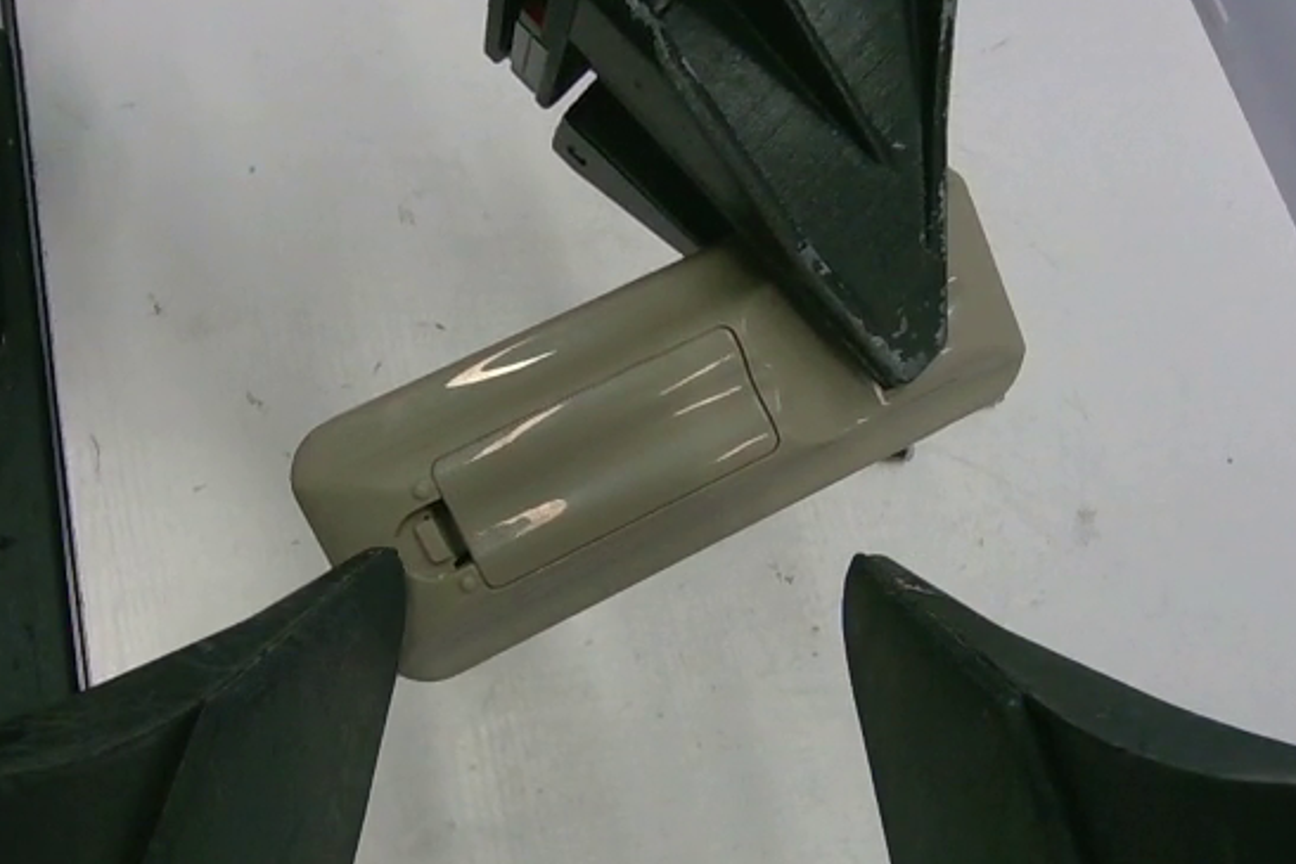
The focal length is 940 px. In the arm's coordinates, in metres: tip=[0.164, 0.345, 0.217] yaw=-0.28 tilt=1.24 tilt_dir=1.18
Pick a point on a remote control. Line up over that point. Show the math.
Remote control: at (645, 465)
Where the gripper would land: (601, 591)
Offset right in the picture ~ 0.003 m
Offset up in the picture ~ 0.019 m
Picture right, in the arm's axes = (cos(yaw), sin(yaw)) = (cos(-0.28), sin(-0.28)) = (0.961, -0.276)
Picture up, in the arm's axes = (-sin(yaw), cos(yaw)) = (0.276, 0.961)
Move = offset right * picture right + offset up * picture up = 0.003 * (0.961, -0.276) + 0.019 * (0.276, 0.961) = (0.008, 0.017) m
Goal = tip + move = (0.164, 0.345) + (0.008, 0.017) = (0.172, 0.362) m
Distance to move = sqrt(0.008**2 + 0.017**2) = 0.019 m
Lined up before the move (within 0.02 m)? 0.019 < 0.02, so yes
